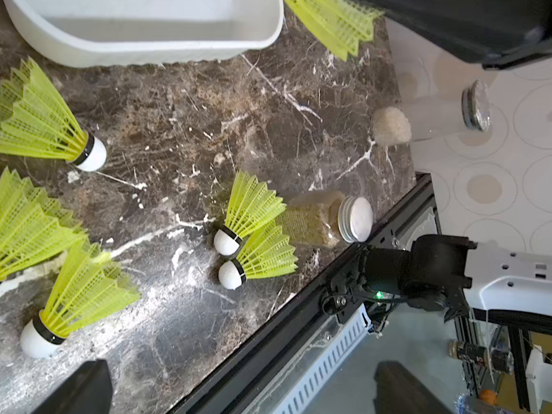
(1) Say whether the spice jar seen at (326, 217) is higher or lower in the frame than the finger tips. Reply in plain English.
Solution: In the frame, the spice jar seen at (326, 217) appears higher than the finger tips.
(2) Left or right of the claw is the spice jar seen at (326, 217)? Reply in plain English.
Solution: For alignment with the spice jar seen at (326, 217), the direction of travel is right.
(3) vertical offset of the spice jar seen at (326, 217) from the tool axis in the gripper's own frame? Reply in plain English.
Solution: In the end effector's frame, the vertical correction needed to align with the spice jar seen at (326, 217) is 7.6 cm down.
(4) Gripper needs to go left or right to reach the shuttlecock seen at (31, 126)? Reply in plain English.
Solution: Relative to my fingers, the shuttlecock seen at (31, 126) is on my left.
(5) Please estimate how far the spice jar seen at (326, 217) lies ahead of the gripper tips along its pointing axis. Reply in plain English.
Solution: The approach depth from the fingertips to the spice jar seen at (326, 217) is about 21.4 cm.
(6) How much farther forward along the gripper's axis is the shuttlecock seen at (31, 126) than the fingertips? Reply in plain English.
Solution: The approach depth from the fingertips to the shuttlecock seen at (31, 126) is about 13.3 cm.
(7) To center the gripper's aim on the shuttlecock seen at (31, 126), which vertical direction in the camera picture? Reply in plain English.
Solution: In the wrist camera image, pointing straight at the shuttlecock seen at (31, 126) requires the gripper to move up.
